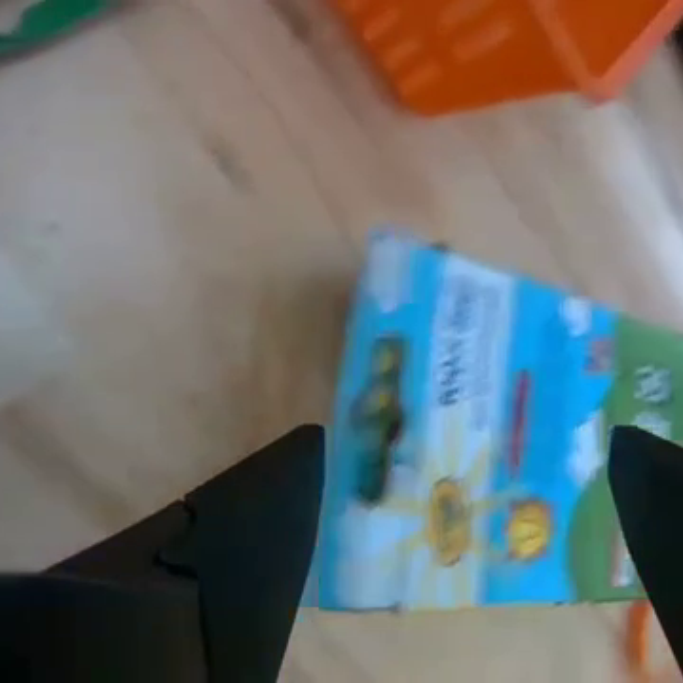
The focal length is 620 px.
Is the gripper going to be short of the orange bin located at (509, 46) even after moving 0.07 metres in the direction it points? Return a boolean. False
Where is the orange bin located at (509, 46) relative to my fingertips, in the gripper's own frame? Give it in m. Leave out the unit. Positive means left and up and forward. (-0.009, 0.068, 0.035)
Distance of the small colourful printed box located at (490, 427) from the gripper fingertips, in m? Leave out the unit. 0.025
